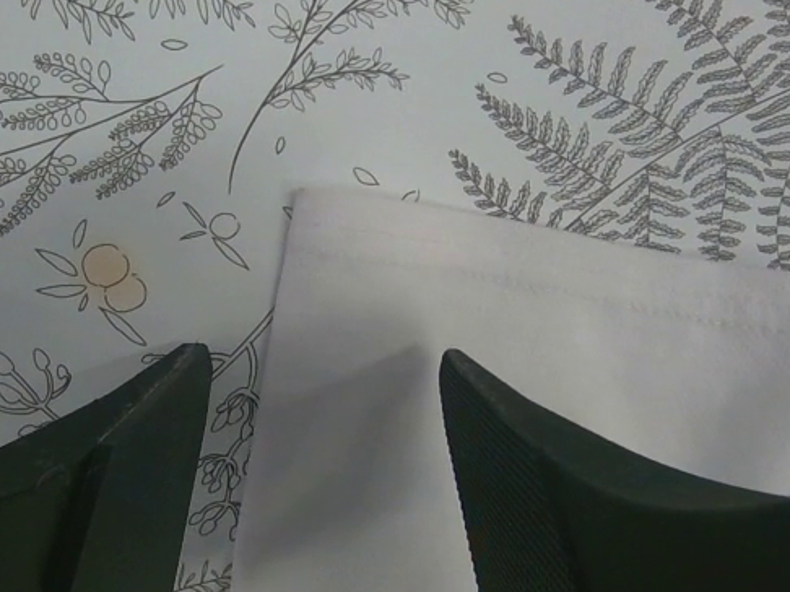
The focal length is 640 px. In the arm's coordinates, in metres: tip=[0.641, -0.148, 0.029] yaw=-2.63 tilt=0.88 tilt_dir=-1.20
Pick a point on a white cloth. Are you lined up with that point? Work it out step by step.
White cloth: at (716, 368)
Spot straight below the gripper: (314, 357)
Error right in the picture ~ 0.110 m
Error up in the picture ~ -0.004 m
Picture right, in the arm's axes = (cos(yaw), sin(yaw)) = (cos(-2.63), sin(-2.63)) = (-0.872, -0.490)
Picture up, in the arm's axes = (-sin(yaw), cos(yaw)) = (0.490, -0.872)
Move = error right * picture right + error up * picture up = 0.110 * (-0.872, -0.490) + (-0.004) * (0.490, -0.872) = (-0.098, -0.050) m
New position = tip + move = (0.641, -0.148) + (-0.098, -0.050) = (0.543, -0.198) m
Distance to move = sqrt((-0.098)**2 + (-0.050)**2) = 0.110 m
Lined up (within 0.02 m)? 0.110 >= 0.02, so no
